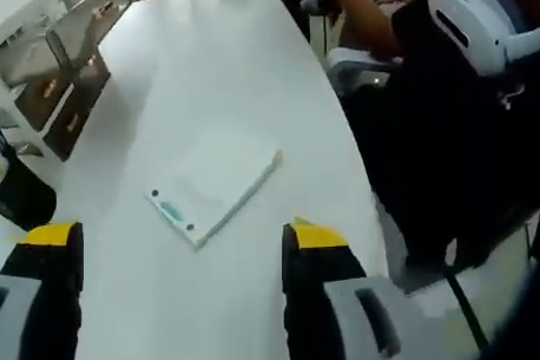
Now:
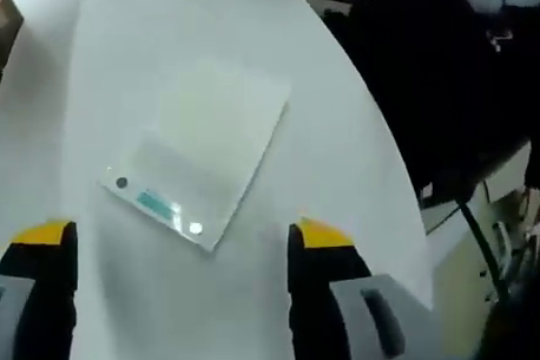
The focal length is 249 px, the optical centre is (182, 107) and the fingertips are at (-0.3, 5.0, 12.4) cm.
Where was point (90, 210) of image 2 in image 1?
[132, 210]
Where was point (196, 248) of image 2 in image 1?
[188, 241]
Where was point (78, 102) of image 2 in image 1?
[142, 140]
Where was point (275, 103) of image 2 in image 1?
[268, 153]
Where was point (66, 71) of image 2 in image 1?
[138, 118]
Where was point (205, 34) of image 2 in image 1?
[239, 103]
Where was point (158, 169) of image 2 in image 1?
[179, 188]
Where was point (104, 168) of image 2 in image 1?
[147, 184]
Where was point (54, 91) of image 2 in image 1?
[127, 131]
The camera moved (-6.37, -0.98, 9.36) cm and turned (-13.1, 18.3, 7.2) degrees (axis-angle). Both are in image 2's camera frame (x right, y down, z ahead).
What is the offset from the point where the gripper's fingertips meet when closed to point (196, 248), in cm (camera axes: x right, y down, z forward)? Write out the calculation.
In image 1: (188, 241)
Lens distortion: significant, but it mostly cancels in the depth
With the camera's turn undone = (188, 241) rotated by (13.1, -18.3, -7.2) degrees = (122, 181)
Disparity in x = 122 − 196 = -74 px
Pixels from centre = 122 − 182 = -60 px
Depth = (focal length × move right − pixels from centre × move ahead) ÷ disparity = (249 × (-6.37) − (-60) × 9.36) ÷ (-74) = (-1586.13 − (-561.6)) ÷ (-74) = -1024.53 ÷ (-74) = 13.8 cm
Right of the camera ≈ 0.9 cm
Down from the camera ≈ 8.8 cm
From the fingertips = (right, down, depth) − fingertips = (0.9, 8.8, 13.8) − (-0.3, 5.0, 12.4) = (1.2, 3.8, 1.4) cm
Would the fingertips close on that exact spot? no
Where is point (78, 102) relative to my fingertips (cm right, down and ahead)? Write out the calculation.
In image 1: (142, 140)
Lens distortion: too large to triangulate
Estimated depth ≈ 21.9 cm
Right of the camera ≈ -9.7 cm
Down from the camera ≈ -0.5 cm
From the fingertips = (right, down, depth) − fingertips = (-9.7, -0.5, 21.9) − (-0.3, 5.0, 12.4) = (-9.4, -5.5, 9.5) cm
Would the fingertips close on that exact spot? no
